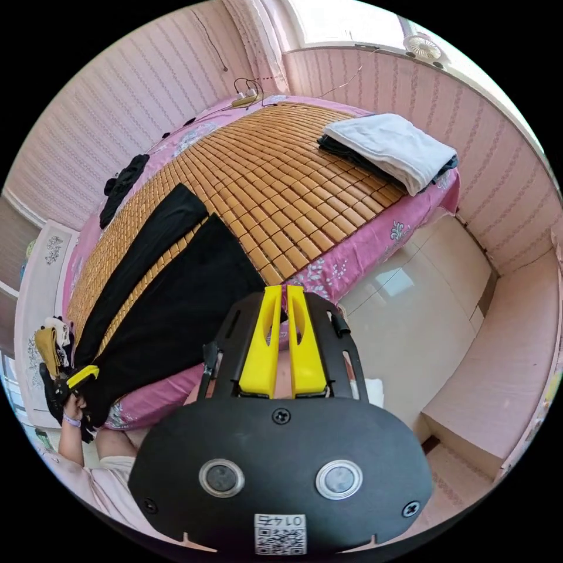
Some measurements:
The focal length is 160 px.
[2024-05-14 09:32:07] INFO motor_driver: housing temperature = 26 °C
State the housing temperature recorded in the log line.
26 °C

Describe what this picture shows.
A fisheye view from a gripper with yellow fingers shows a bed with a brown tiled mat over a pink floral sheet, with dark clothing laid out and folded clothes on it, in a room with pink patterned walls.

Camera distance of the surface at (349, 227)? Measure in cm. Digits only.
23.3

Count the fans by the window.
There is one fan by the window.

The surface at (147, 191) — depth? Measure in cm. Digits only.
46.6

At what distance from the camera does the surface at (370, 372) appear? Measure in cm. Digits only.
59.2

